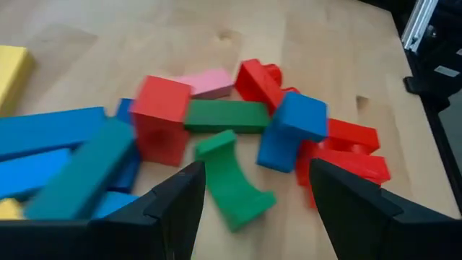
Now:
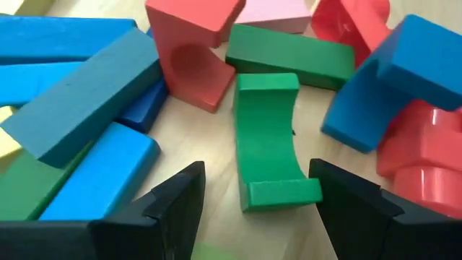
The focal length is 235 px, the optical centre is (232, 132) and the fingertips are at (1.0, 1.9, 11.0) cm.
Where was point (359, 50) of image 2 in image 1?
[269, 106]
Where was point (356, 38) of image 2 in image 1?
[266, 98]
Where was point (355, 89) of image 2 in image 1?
[271, 133]
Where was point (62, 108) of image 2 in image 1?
[69, 189]
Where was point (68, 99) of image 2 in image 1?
[72, 181]
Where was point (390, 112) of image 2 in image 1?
[293, 145]
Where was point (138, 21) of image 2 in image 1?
[104, 105]
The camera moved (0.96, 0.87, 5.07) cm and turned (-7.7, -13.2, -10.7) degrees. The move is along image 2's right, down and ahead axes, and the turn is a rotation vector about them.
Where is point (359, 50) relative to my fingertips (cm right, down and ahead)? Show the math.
Same point in image 1: (269, 106)
Lens distortion: small
Without the rotation = (269, 106) rotated by (7.7, 13.2, 10.7) degrees = (337, 84)
Shift in y = 84 - 50 = 34 px
Pixels from centre = 84 - 132 = -48 px
Depth = (focal length · move down - pixels from centre · move ahead) / shift = (235 · 0.87 - (-48) · 5.07) / 34 = (204.45 - (-243.36)) / 34 = 447.81 / 34 = 13.2 cm
Right of the camera = (x - centre x) · depth / focal length = (359 - 232) · 13.2 / 235 = 7.1 cm
Down from the camera = (y - centre y) · depth / focal length = (50 - 132) · 13.2 / 235 = -4.6 cm
From the fingertips = (right, down, depth) - fingertips = (7.1, -4.6, 13.2) - (1.0, 1.9, 11.0) = (6.1, -6.5, 2.2) cm
Would the fingertips close on that exact spot? no
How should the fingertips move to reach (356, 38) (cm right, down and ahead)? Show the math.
Same point in image 1: (266, 98)
Lens distortion: small
Without the rotation = (266, 98) rotated by (7.7, 13.2, 10.7) degrees = (335, 75)
Shift in y = 75 - 38 = 37 px
Pixels from centre = 75 - 132 = -57 px
Depth = (focal length · move down - pixels from centre · move ahead) / shift = (235 · 0.87 - (-57) · 5.07) / 37 = (204.45 - (-288.99)) / 37 = 493.44 / 37 = 13.3 cm
Right of the camera = (x - centre x) · depth / focal length = (356 - 232) · 13.3 / 235 = 7.0 cm
Down from the camera = (y - centre y) · depth / focal length = (38 - 132) · 13.3 / 235 = -5.3 cm
From the fingertips = (right, down, depth) - fingertips = (7.0, -5.3, 13.3) - (1.0, 1.9, 11.0) = (6.0, -7.2, 2.3) cm
Would the fingertips close on that exact spot? no
